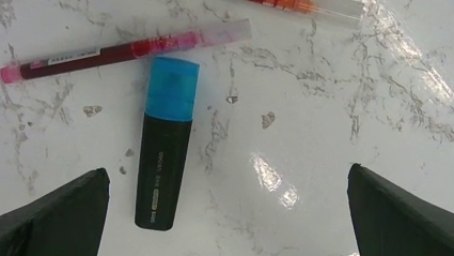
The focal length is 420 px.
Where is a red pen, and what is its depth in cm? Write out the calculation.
Pixel: (227, 32)
Edge pixels: (0, 76), (250, 28)
Apparent span = √((250 - 0)² + (76 - 28)²) = 255 px
True span ≈ 14.1 cm
Distance = focal length × true span / apparent span = 420 × 14.1 / 255 = 23.2 cm
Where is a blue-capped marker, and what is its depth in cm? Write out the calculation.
Pixel: (167, 125)
Edge pixels: (152, 228), (176, 59)
Apparent span = √((176 - 152)² + (228 - 59)²) = 171 px
True span ≈ 10.4 cm
Distance = focal length × true span / apparent span = 420 × 10.4 / 171 = 25.5 cm
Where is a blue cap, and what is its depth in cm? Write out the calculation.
Pixel: (172, 91)
Edge pixels: (168, 119), (176, 59)
Apparent span = √((176 - 168)² + (119 - 59)²) = 61 px
True span ≈ 3.3 cm
Distance = focal length × true span / apparent span = 420 × 3.3 / 61 = 22.7 cm
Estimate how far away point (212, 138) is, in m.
0.256
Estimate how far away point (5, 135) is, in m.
0.249
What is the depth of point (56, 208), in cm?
10.6
